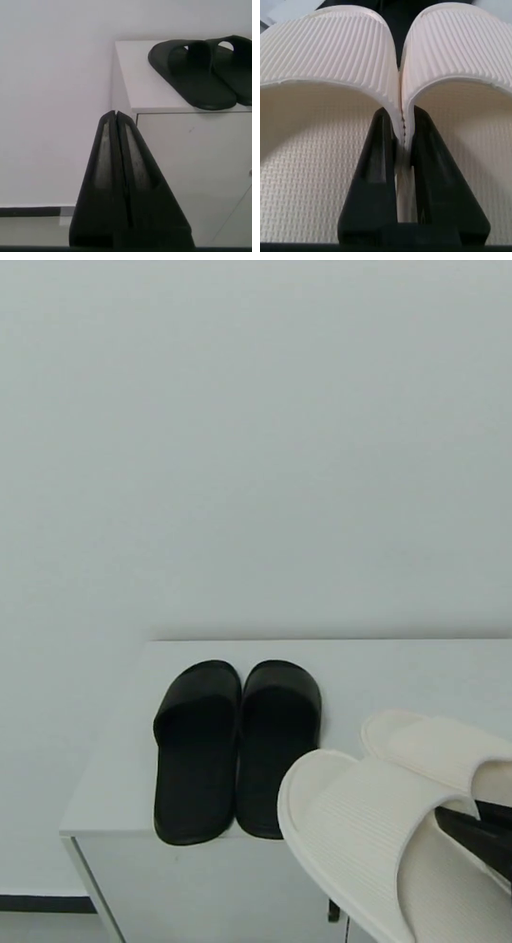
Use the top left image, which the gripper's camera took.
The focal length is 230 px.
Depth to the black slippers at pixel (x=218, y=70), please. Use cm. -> That's 35.5 centimeters.
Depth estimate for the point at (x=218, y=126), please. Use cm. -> 32.4 centimeters from the camera.
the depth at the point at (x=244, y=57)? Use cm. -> Around 38.4 centimeters.
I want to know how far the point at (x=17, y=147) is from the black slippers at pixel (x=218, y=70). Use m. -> ~0.544 meters
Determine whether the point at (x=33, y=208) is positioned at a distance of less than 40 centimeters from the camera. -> no
